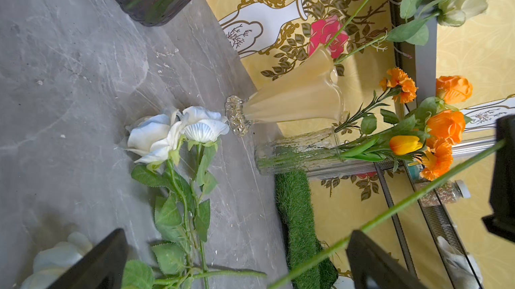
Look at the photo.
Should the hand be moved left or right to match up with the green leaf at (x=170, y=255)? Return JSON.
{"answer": "left"}

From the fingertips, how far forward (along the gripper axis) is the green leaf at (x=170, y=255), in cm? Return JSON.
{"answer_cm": 10.2}

